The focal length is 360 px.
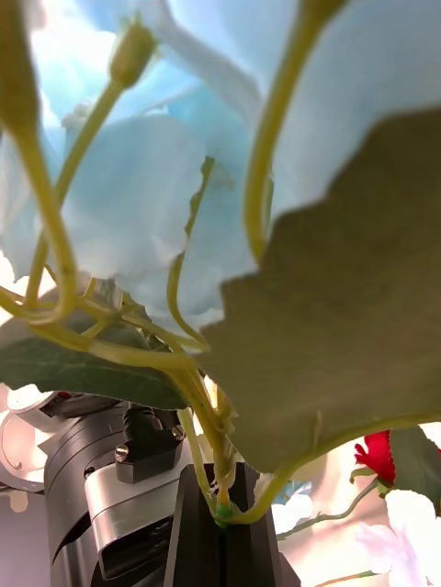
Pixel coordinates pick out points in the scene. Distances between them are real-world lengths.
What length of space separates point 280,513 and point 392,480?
140 mm

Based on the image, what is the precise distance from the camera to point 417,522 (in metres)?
0.275

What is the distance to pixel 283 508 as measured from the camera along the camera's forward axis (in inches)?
17.36

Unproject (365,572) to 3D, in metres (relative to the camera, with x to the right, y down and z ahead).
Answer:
(0.145, 0.271, 0.348)

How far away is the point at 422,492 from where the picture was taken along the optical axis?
0.304 m

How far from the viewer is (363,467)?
0.432 meters

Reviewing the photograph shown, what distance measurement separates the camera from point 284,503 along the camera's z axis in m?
0.446

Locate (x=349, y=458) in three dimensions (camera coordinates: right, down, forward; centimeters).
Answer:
(16.8, 20.6, 45.0)

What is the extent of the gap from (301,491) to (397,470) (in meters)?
0.175

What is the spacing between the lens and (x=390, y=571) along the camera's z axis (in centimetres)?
26.8

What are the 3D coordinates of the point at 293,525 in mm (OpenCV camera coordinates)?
(91, 271, 419)

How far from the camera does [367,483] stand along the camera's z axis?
1.359 feet

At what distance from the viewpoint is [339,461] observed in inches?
17.84

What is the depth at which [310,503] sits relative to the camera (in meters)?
0.429
